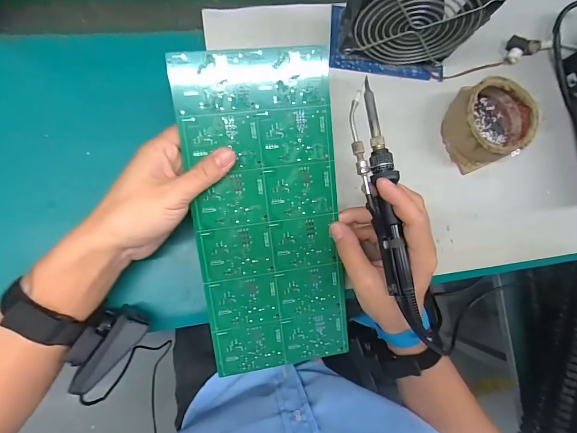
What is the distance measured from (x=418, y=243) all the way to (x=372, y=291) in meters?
0.060

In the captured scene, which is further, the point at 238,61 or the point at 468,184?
the point at 468,184

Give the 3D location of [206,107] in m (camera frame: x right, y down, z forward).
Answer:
(-0.069, -0.093, 0.284)

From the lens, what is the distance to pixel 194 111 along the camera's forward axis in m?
0.284

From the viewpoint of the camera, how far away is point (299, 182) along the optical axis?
309mm

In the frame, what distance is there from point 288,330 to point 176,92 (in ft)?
0.799

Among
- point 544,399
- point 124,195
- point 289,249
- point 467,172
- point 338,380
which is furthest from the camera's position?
point 544,399

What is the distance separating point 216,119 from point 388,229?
176mm

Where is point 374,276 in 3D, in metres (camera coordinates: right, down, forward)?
(0.077, 0.054, 0.294)

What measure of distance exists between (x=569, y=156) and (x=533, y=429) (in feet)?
1.750

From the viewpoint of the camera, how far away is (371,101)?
0.957 feet

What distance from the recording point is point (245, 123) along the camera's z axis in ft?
0.957

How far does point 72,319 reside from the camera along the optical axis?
0.869ft

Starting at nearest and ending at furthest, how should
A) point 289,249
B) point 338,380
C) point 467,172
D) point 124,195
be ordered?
point 124,195 < point 289,249 < point 467,172 < point 338,380

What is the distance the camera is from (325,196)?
0.315 m

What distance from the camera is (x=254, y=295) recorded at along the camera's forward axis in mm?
324

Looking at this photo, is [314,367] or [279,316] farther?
[314,367]

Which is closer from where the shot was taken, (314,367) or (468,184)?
(468,184)

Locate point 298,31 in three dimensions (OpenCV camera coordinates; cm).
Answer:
(1.1, -19.7, 35.3)

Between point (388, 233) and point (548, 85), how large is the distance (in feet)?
1.058

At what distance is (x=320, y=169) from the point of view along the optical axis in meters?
0.310

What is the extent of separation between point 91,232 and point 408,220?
0.247m

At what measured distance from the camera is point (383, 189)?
10.57 inches
